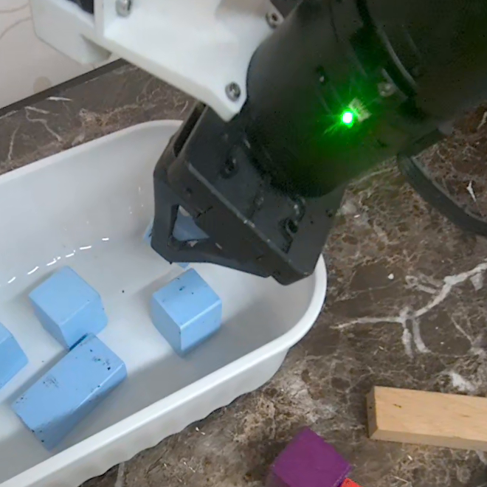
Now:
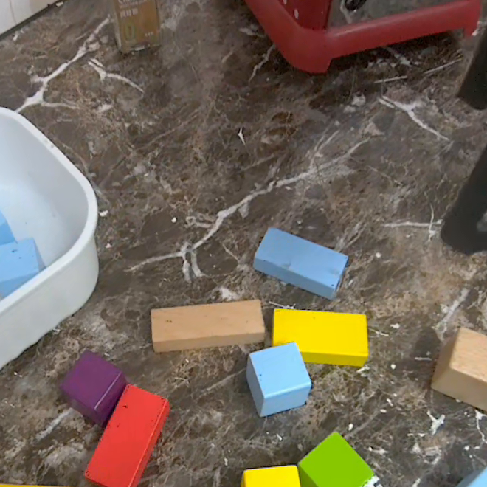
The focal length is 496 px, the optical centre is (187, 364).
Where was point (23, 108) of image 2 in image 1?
hidden
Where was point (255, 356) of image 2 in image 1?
out of view
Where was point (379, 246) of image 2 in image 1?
out of view
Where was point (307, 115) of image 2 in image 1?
out of view
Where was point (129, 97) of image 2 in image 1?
hidden
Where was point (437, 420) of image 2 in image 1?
out of view
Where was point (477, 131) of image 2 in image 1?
out of view
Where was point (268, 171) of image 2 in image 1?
out of view
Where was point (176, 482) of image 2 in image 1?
out of view
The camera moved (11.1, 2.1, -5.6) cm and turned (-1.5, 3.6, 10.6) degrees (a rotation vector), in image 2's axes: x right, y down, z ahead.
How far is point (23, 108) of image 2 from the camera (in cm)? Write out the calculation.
Same point in image 1: hidden, so can't triangulate
Depth by eye ≈ 45.2 cm
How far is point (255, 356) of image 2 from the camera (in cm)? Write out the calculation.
Same point in image 1: out of view, so can't triangulate
Depth by eye ≈ 30.1 cm
